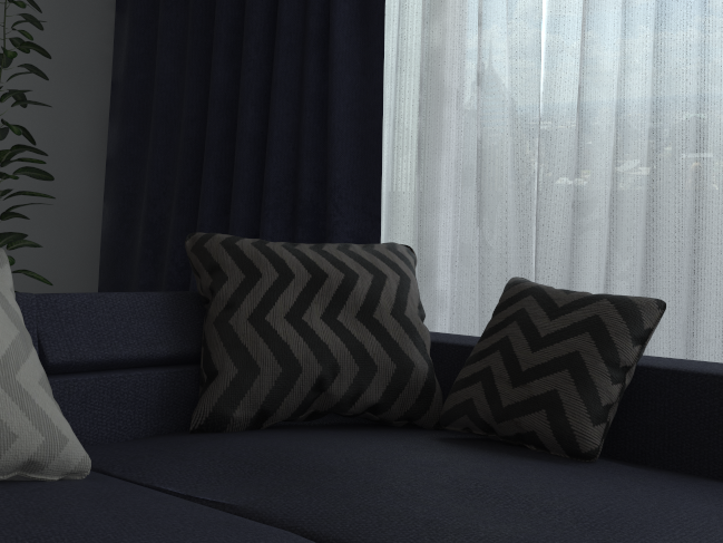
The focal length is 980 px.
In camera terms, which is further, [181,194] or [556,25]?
[181,194]

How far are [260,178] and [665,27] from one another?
1691 millimetres

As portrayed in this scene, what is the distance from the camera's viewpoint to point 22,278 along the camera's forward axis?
4.17m

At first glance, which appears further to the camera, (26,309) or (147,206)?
(147,206)

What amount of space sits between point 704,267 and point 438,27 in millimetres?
1216

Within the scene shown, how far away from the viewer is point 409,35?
3.34 metres

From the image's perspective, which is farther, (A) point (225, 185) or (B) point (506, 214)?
(A) point (225, 185)

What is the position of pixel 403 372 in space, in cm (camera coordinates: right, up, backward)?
(10, -23, -226)

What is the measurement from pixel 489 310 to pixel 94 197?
2084 mm

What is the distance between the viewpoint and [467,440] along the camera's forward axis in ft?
6.97

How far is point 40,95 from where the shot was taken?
416cm

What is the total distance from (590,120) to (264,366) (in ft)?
4.16

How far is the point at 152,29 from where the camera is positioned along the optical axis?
424cm

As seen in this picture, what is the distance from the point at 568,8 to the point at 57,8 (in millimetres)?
2329

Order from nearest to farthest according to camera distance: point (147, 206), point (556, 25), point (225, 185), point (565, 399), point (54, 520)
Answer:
point (54, 520) → point (565, 399) → point (556, 25) → point (225, 185) → point (147, 206)

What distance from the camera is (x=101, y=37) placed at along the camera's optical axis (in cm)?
435

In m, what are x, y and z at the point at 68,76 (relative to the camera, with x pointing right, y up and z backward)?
(-1.25, 0.84, -4.25)

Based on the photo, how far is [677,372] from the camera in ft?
6.55

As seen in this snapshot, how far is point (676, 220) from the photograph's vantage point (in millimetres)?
2693

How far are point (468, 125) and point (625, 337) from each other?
133cm

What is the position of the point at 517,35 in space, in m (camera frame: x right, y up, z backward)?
(0.49, 0.74, -3.03)

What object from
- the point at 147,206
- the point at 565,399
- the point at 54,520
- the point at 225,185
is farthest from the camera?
the point at 147,206

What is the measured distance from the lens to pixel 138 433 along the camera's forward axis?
2.16 metres
